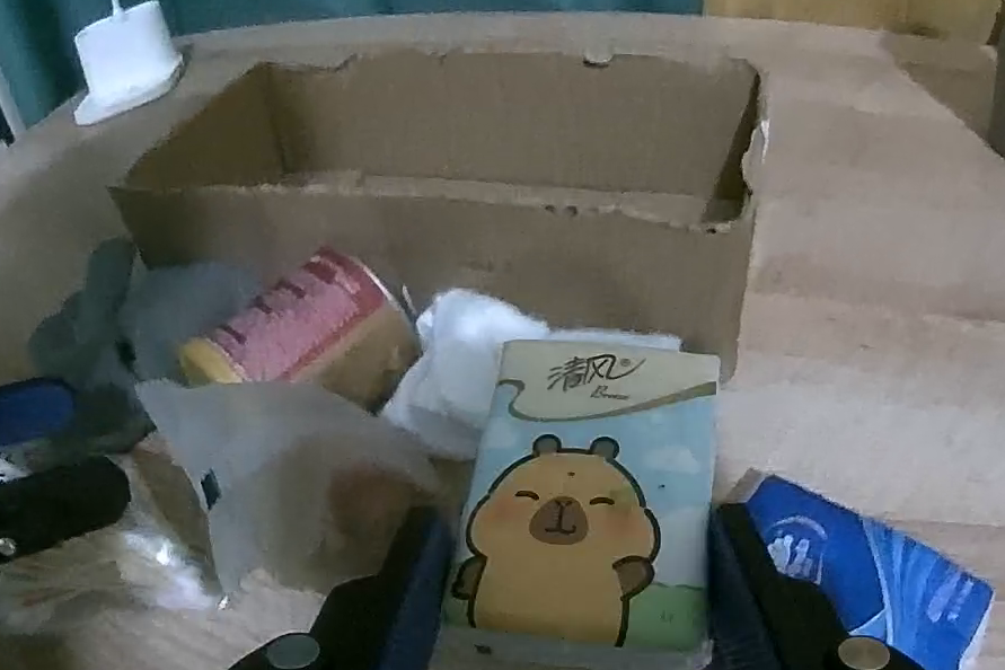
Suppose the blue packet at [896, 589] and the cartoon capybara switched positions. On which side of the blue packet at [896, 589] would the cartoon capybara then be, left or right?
right
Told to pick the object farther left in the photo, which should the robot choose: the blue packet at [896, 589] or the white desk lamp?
the white desk lamp
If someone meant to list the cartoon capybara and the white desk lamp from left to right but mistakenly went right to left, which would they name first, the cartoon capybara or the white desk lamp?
the cartoon capybara
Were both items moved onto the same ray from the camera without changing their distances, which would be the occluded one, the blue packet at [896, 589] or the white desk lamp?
the white desk lamp
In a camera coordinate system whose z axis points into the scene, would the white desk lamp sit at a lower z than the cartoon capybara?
no
